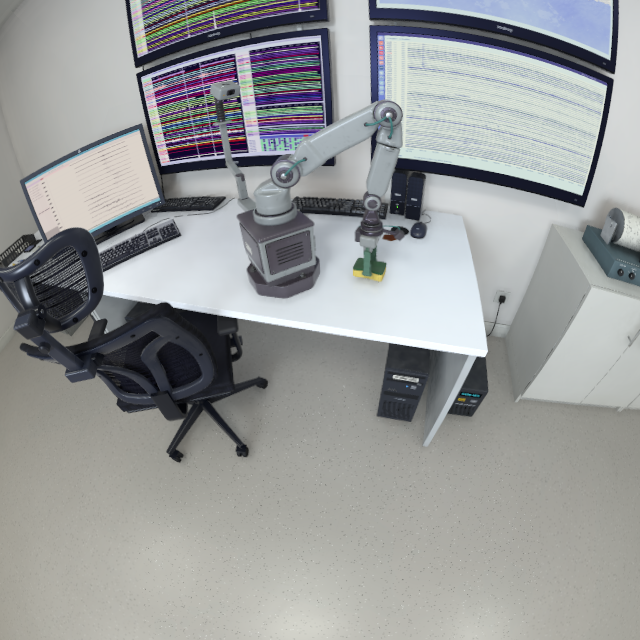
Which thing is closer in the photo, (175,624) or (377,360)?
(175,624)

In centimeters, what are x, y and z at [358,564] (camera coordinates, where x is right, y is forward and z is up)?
(14.9, 95.1, -94.9)

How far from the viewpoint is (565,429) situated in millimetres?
1231

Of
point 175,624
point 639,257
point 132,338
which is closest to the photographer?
point 132,338

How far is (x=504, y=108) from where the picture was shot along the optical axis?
0.847 metres

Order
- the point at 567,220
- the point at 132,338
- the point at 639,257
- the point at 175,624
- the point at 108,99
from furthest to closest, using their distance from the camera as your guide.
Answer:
the point at 108,99, the point at 567,220, the point at 639,257, the point at 175,624, the point at 132,338

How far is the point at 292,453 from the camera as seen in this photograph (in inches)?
52.08

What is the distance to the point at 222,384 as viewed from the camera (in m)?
1.042

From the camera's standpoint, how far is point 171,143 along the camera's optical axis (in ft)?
4.286

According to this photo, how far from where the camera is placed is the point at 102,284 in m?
0.492

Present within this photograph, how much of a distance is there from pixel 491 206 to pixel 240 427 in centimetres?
158.7

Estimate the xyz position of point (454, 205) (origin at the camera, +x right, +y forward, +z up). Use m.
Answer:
(0.622, 1.292, 0.530)

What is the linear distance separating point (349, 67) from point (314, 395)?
152.1 cm

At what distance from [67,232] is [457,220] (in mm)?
1379

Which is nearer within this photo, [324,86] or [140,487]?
[324,86]

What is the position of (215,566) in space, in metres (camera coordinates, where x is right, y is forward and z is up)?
(-0.424, 0.945, -1.000)

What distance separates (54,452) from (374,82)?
2.461 metres

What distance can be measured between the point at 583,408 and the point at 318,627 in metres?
1.723

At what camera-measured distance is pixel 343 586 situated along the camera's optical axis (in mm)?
888

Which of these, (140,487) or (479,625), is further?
(140,487)

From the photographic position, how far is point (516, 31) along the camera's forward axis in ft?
1.997

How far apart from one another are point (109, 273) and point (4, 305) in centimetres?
220.1

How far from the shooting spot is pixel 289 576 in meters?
0.926
